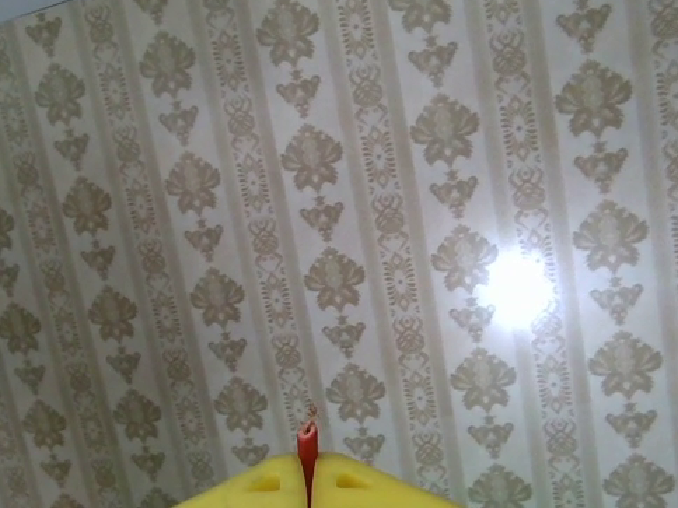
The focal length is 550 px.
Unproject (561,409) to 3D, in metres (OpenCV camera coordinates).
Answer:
(0.235, 0.166, 0.590)

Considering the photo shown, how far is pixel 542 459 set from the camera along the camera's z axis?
600 mm

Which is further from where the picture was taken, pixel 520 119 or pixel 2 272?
pixel 2 272

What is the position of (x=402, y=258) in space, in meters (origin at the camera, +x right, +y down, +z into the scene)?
(0.067, 0.005, 0.595)

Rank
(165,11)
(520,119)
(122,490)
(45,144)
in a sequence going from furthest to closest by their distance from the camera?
(122,490)
(45,144)
(165,11)
(520,119)

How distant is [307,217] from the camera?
60.4 cm

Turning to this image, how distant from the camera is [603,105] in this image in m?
0.547

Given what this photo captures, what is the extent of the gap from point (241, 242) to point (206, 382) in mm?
178

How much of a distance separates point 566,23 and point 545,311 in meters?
0.282

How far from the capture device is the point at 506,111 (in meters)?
0.560

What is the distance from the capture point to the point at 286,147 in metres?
0.597

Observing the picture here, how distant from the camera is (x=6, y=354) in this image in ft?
2.255

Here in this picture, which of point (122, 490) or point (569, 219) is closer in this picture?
point (569, 219)

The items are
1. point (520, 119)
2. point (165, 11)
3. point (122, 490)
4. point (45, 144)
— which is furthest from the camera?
point (122, 490)

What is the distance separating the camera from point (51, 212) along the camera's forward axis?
650 mm

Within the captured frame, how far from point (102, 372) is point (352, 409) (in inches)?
12.55

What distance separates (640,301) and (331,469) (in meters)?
0.570

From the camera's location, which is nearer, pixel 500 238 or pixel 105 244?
pixel 500 238

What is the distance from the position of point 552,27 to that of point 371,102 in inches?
7.24

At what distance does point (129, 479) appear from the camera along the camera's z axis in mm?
684

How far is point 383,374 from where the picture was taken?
24.20 inches

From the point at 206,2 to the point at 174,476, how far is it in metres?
0.566

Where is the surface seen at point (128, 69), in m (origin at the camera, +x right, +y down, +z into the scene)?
(-0.240, -0.210, 0.611)
